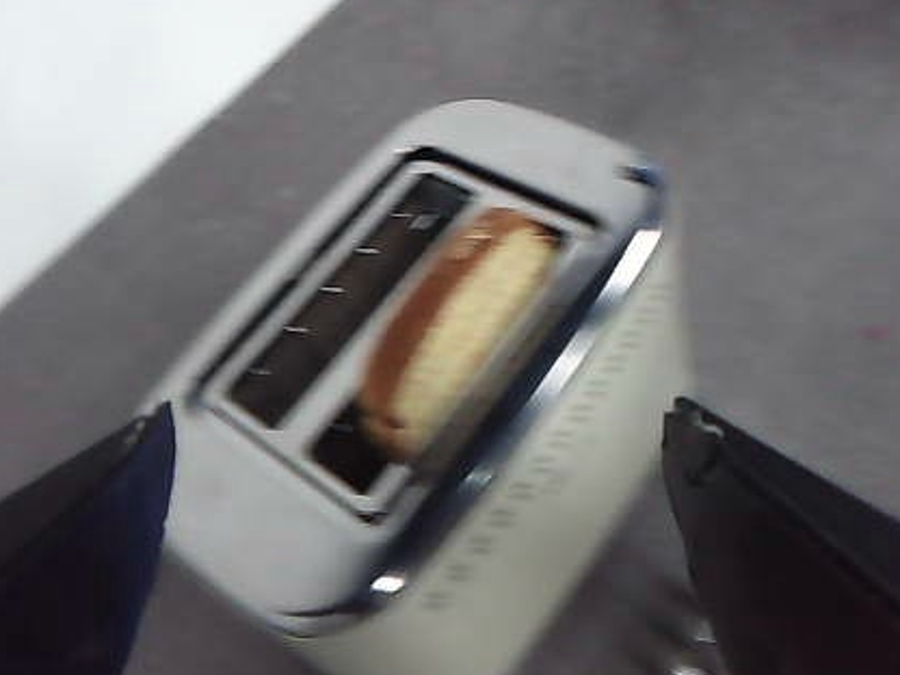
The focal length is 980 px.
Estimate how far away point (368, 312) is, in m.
0.448
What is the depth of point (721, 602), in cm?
11.3
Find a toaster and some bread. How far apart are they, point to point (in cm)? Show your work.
Toaster: pixel (412, 576), depth: about 36.1 cm
Bread: pixel (487, 273), depth: about 38.5 cm
Offset across the image: about 11.4 cm
Depth offset = 38.5 - 36.1 = 2.4 cm
Straight-line distance = sqrt(offset across the image^2 + depth offset^2) = sqrt(11.4^2 + 2.4^2) = 11.6 cm
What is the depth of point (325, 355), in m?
0.436
